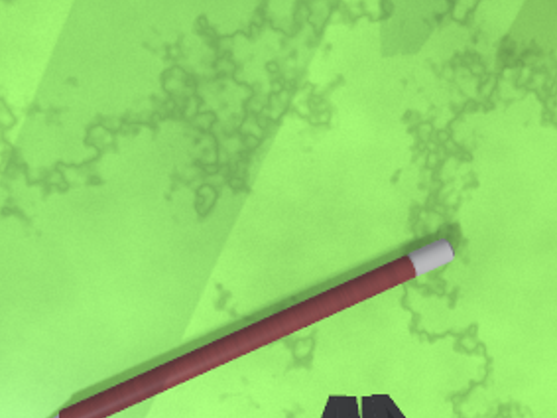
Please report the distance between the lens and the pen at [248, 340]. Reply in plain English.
6.9in or so.
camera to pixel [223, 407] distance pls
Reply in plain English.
Roughly 7.2in from the viewpoint.
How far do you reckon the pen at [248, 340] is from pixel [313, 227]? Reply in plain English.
Just about 1.7in.
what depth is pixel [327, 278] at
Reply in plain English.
7.3in, roughly.
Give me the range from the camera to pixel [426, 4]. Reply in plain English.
Roughly 7.3in from the viewpoint.
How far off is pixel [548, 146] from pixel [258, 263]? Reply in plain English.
About 4.3in apart.
